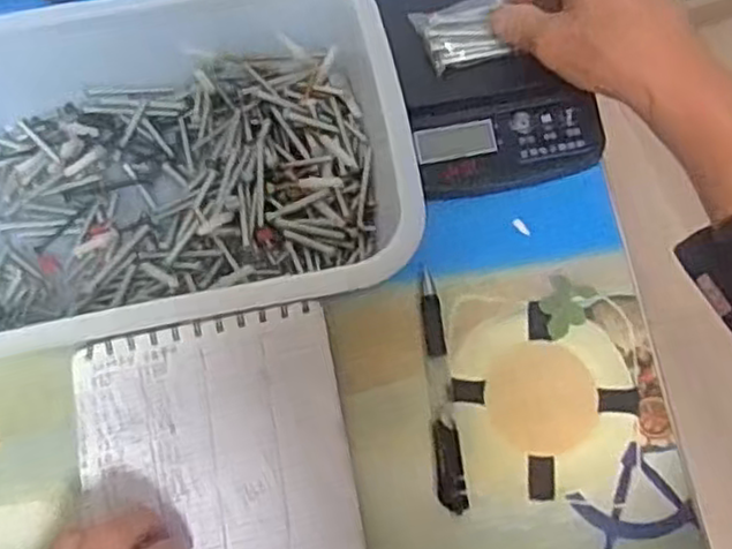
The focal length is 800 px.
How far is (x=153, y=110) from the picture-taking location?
513 mm

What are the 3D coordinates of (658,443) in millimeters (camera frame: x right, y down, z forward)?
(160, 92, 423)

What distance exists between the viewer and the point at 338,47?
1.631 ft

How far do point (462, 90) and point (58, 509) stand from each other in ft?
1.09

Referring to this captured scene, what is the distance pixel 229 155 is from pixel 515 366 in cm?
21.7

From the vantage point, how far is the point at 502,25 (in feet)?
1.56

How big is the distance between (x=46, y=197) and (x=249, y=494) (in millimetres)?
221

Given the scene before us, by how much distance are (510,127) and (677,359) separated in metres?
0.53

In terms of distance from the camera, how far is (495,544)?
1.350 ft

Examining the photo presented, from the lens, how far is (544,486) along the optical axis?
1.385 feet

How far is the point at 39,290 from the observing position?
479 mm

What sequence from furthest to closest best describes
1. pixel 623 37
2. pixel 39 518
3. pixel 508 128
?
1. pixel 508 128
2. pixel 39 518
3. pixel 623 37

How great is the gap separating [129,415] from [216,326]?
0.07 meters

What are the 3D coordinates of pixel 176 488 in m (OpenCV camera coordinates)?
(-0.100, 0.114, 0.432)

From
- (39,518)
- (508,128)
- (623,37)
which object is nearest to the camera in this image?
(623,37)

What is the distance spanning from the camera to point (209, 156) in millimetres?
503

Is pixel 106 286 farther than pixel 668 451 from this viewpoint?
Yes

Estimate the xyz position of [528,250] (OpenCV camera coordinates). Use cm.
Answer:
(9.9, -1.4, 47.6)

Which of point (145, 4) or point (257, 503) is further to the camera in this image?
point (145, 4)

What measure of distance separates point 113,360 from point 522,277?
24.0 cm

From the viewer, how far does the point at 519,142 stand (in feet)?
1.59

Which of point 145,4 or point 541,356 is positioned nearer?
point 541,356

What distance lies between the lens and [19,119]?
1.709 feet
